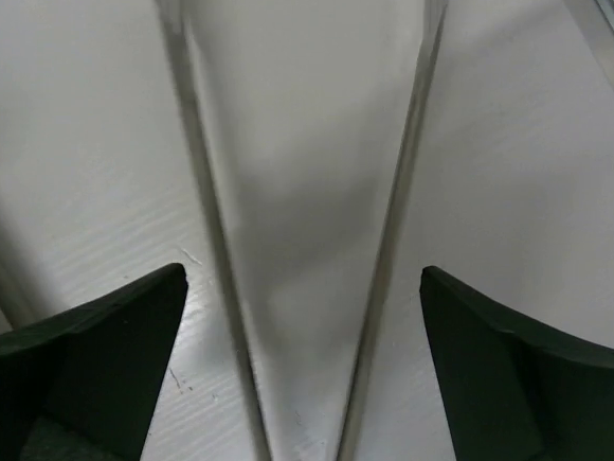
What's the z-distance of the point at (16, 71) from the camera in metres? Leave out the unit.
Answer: 0.180
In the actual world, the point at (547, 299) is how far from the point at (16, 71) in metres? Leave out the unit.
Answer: 0.252
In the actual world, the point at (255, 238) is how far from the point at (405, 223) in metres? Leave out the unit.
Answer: 0.066
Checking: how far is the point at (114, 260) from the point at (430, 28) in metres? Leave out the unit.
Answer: 0.171
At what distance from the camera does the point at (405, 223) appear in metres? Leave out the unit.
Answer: 0.181
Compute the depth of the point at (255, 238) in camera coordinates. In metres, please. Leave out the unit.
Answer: 0.181
